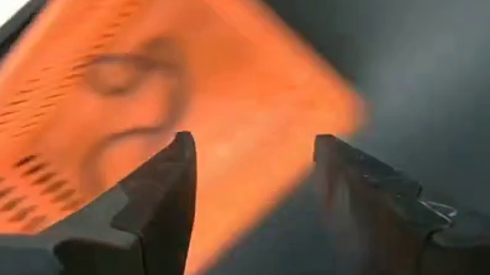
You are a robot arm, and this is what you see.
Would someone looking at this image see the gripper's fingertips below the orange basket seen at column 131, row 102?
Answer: Yes.
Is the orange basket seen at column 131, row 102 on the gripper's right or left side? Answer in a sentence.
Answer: To bring the tool in line with the orange basket seen at column 131, row 102, nudge it left.
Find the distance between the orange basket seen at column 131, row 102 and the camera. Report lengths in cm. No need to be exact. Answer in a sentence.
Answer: The camera's distance to the orange basket seen at column 131, row 102 comes out to 22 centimeters.
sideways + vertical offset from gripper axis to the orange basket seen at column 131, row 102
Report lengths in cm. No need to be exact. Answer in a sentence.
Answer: To center the orange basket seen at column 131, row 102 on the tool axis, the gripper moves 6 centimeters to the left and 3 centimeters down.
